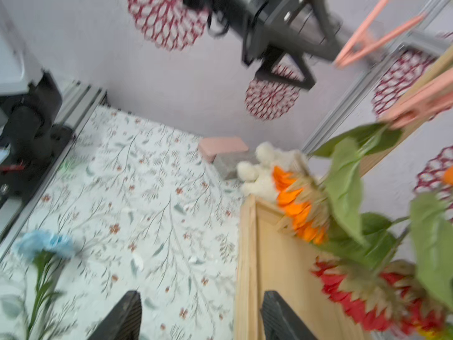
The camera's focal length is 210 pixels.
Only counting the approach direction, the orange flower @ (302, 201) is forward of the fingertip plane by 11.4 centimeters.
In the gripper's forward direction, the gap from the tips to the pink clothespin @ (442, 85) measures 12.6 centimeters.
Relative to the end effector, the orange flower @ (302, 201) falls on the right.
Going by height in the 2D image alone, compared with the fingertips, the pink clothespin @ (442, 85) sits higher.
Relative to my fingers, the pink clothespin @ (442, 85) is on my right.
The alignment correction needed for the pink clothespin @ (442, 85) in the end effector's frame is 19.6 centimeters right and 7.9 centimeters up.
